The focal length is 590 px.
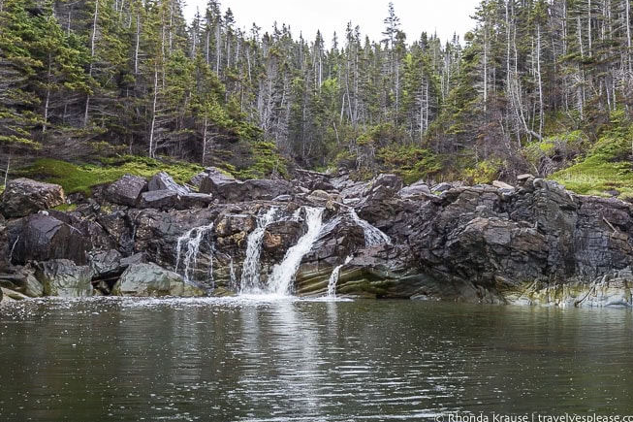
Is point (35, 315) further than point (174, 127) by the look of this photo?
No

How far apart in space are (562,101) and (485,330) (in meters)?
64.9

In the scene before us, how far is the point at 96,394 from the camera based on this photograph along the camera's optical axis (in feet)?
32.3

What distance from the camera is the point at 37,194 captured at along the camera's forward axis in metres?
40.2

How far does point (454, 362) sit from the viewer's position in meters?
13.3

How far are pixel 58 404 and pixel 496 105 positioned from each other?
67.7 m

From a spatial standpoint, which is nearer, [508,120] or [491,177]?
[491,177]

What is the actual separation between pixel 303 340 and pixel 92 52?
5868 centimetres

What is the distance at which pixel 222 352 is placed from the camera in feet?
47.5

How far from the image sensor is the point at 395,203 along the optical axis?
41667 millimetres

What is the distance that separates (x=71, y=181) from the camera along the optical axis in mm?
46911

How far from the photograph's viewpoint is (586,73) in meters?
69.3

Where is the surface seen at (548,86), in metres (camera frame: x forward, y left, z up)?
(76.84, -30.33, 16.24)

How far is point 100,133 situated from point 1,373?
47985 mm

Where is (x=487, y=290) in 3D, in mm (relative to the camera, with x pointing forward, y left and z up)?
(32786, -9540, -4445)

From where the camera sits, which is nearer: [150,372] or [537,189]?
[150,372]

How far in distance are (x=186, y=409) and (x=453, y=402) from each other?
4.28 metres

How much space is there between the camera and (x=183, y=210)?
42953 mm

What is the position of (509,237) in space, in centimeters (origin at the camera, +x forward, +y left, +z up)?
(3233, -1063, -144)

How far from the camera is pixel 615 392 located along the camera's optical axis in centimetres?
1019

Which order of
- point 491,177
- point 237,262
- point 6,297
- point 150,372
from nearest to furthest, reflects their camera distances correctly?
point 150,372, point 6,297, point 237,262, point 491,177

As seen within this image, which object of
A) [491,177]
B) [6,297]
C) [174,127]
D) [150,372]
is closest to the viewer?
[150,372]

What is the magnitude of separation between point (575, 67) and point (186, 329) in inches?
2481
